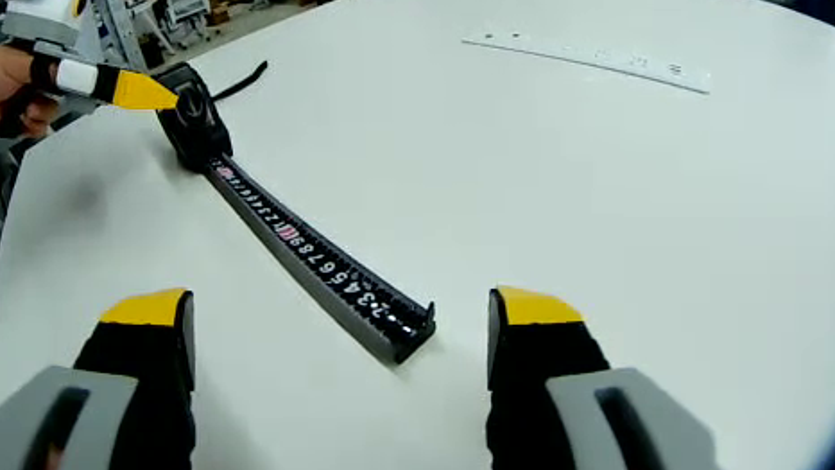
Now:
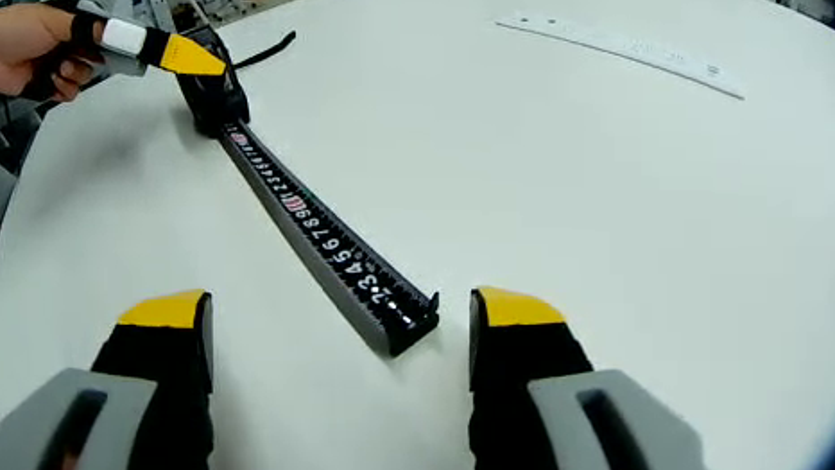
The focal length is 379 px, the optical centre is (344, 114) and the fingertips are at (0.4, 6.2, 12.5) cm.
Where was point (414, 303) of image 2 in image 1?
[412, 314]
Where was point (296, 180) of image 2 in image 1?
[286, 209]
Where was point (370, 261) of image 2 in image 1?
[366, 279]
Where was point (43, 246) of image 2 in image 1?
[37, 285]
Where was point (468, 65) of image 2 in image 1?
[440, 86]
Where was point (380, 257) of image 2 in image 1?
[376, 275]
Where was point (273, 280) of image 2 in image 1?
[274, 305]
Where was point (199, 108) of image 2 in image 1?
[182, 144]
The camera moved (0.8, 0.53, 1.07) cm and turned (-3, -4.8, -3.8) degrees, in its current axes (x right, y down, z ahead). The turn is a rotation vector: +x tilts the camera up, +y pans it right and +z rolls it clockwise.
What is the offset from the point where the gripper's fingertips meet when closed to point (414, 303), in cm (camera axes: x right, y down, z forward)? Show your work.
In image 1: (412, 314)
Lens distortion: significant, but it mostly cancels in the depth
With the camera's turn undone = (412, 314) rotated by (3, 4.8, 3.8) degrees = (430, 297)
Shift in x = 430 - 414 = 16 px
Pixels from centre = 430 - 344 = 86 px
Depth = (focal length · move right - pixels from centre · move ahead) / shift = (379 · 0.8 - 86 · 1.07) / 16 = (303.2 - 92.02) / 16 = 211.18 / 16 = 13.2 cm
Right of the camera ≈ 2.7 cm
Down from the camera ≈ 7.3 cm
From the fingertips = (right, down, depth) - fingertips = (2.7, 7.3, 13.2) - (0.4, 6.2, 12.5) = (2.3, 1.1, 0.7) cm
Would closing now pinch that exact spot? maybe
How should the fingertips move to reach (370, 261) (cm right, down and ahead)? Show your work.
In image 1: (366, 279)
Lens distortion: small
With the camera's turn undone = (366, 279) rotated by (3, 4.8, 3.8) degrees = (387, 259)
Shift in x = 387 - 370 = 17 px
Pixels from centre = 387 - 344 = 43 px
Depth = (focal length · move right - pixels from centre · move ahead) / shift = (379 · 0.8 - 43 · 1.07) / 17 = (303.2 - 46.01) / 17 = 257.19 / 17 = 15.1 cm
Right of the camera ≈ 1.1 cm
Down from the camera ≈ 6.2 cm
From the fingertips = (right, down, depth) - fingertips = (1.1, 6.2, 15.1) - (0.4, 6.2, 12.5) = (0.7, 0.0, 2.6) cm
Would closing now pinch that exact spot? no
